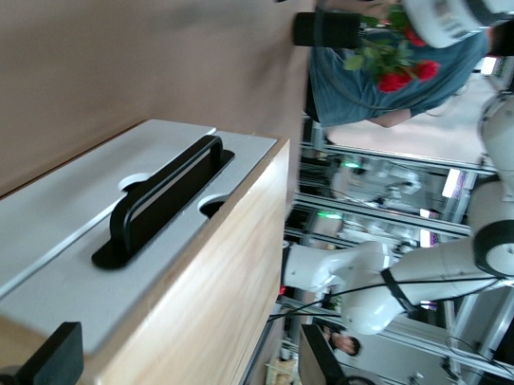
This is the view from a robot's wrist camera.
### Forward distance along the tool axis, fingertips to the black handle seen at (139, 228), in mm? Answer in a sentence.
For the fingertips to be even with the black handle seen at (139, 228), the arm must advance 120 millimetres.

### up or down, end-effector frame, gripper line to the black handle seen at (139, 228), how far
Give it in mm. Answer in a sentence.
From the hand camera's perspective, the black handle seen at (139, 228) is offset from the gripper centerline by 24 millimetres up.

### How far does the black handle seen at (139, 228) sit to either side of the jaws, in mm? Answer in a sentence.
Measured sideways from the fingers, the position of the black handle seen at (139, 228) is 48 millimetres left.

